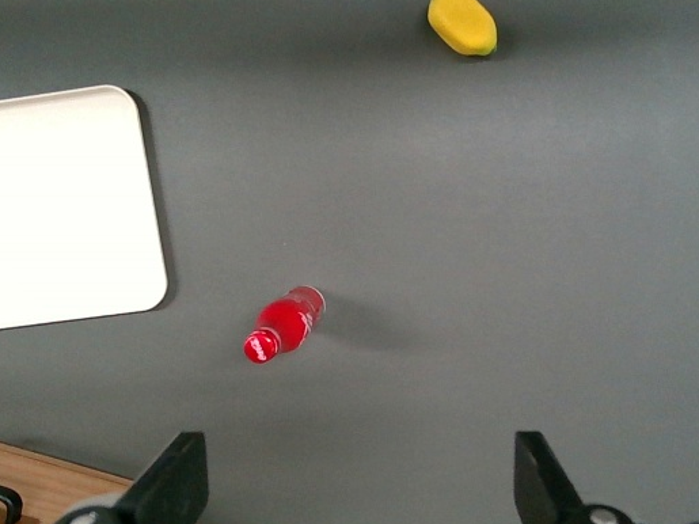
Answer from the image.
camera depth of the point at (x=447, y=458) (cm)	63.6
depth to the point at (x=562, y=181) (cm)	57.4
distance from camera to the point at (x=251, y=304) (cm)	63.8
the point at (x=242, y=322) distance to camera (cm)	64.2
